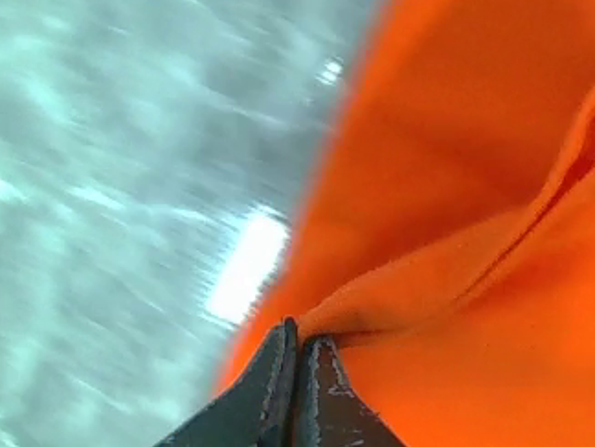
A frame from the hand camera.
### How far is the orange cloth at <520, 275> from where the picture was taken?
The distance from the camera to the orange cloth at <520, 275> is 20.6 cm.

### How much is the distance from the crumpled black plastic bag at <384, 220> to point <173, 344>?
I don't see a crumpled black plastic bag.

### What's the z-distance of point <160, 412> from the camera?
Relative to the camera, point <160, 412> sits at a depth of 23.4 cm.

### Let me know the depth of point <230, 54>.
The estimated depth of point <230, 54> from the camera is 20.4 cm.

